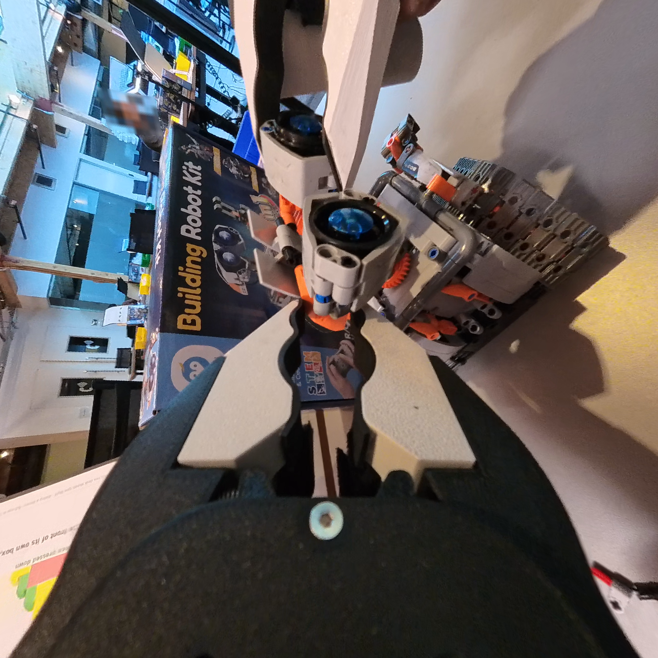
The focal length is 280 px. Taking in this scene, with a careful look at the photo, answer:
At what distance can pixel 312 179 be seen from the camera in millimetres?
133

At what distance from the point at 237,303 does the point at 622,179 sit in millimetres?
300

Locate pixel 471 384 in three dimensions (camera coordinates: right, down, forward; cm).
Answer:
(12.4, 4.8, 24.0)

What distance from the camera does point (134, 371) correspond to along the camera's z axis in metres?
4.85

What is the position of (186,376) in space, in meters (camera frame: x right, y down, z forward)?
(-0.110, 0.037, 0.213)

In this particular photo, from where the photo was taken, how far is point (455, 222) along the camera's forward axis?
14.3cm

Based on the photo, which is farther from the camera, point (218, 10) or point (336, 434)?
point (218, 10)

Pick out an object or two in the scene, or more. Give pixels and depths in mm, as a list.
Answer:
- table (534, 89): 224 mm

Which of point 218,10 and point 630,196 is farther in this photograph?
point 218,10

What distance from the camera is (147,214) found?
2833 millimetres

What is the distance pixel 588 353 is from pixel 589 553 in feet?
0.41

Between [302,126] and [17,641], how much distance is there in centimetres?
39.4

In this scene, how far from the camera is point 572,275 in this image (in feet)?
0.63

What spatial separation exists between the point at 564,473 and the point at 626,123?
0.763 feet

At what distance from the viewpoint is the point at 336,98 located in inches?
4.30

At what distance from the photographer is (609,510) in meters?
0.17

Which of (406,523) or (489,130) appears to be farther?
(489,130)

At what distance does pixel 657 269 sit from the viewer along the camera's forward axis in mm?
162
